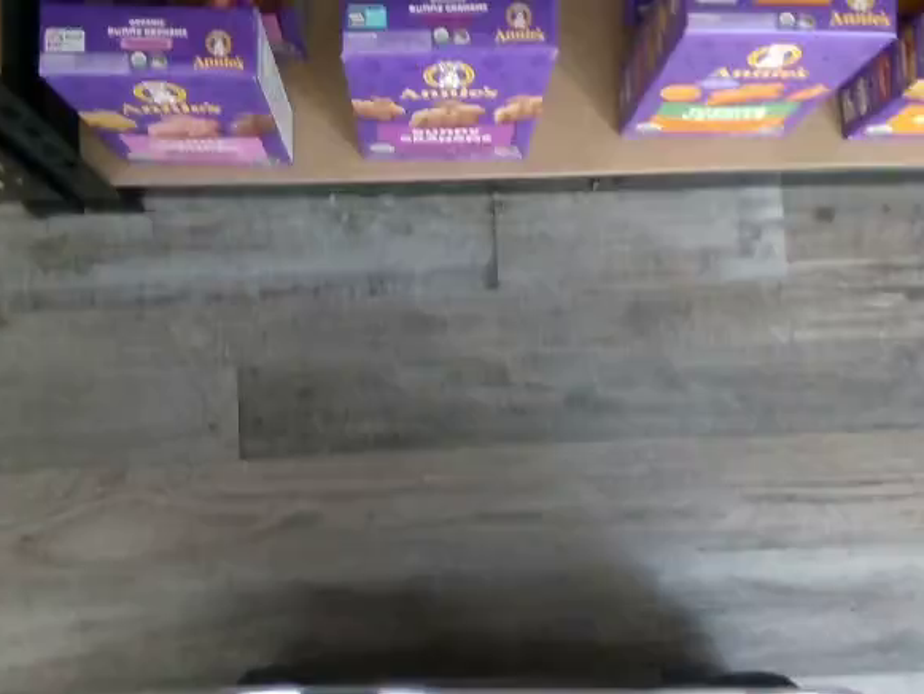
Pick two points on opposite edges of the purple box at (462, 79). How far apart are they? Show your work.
Physical size ≈ 13.7 cm
Opposite edges: (349, 79), (549, 79)
Size in the image = 549 - 349 = 200 px
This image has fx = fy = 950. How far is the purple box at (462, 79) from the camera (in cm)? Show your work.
Distance = focal length · physical size / size in the image = 950 · 13.7 / 200 = 65.1 cm
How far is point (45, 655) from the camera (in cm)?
84.3
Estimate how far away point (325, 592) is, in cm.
84.8
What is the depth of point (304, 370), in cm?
86.5
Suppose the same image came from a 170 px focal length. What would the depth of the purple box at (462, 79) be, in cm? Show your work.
Distance = focal length · physical size / size in the image = 170 · 13.7 / 200 = 11.6 cm
